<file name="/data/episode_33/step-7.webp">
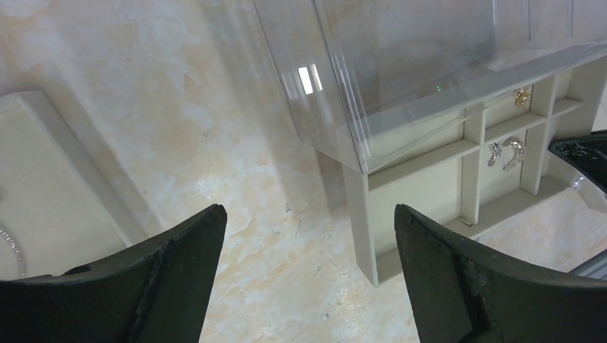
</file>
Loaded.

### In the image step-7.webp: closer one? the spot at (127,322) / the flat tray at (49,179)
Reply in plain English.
The spot at (127,322) is the nearer one.

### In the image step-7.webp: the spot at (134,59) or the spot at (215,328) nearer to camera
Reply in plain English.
I'd say the spot at (134,59).

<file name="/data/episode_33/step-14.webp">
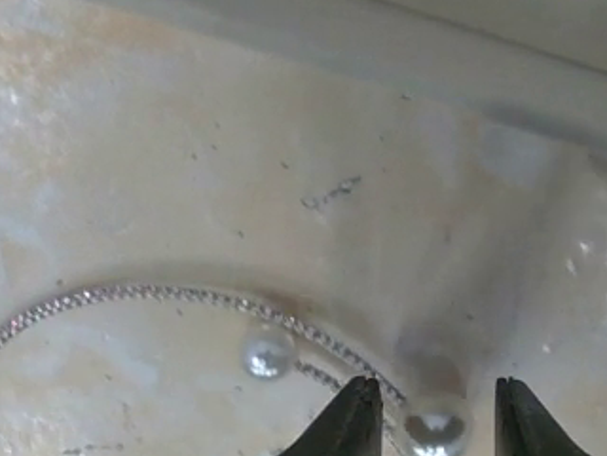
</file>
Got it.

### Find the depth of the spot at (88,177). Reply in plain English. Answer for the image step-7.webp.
The camera is 20 cm from the spot at (88,177).

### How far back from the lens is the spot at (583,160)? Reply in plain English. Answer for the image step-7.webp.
About 27 cm from the camera.

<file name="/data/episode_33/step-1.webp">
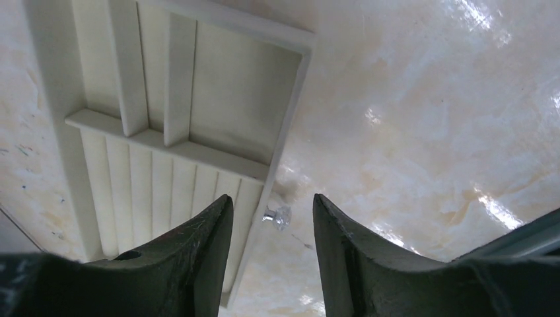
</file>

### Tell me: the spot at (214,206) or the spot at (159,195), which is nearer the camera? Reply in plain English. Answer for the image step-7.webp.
The closer one is the spot at (214,206).

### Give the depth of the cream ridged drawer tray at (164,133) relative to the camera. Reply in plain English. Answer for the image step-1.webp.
It's 18 cm away.

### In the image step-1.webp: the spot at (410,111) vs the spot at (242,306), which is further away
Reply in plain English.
It would be the spot at (242,306).

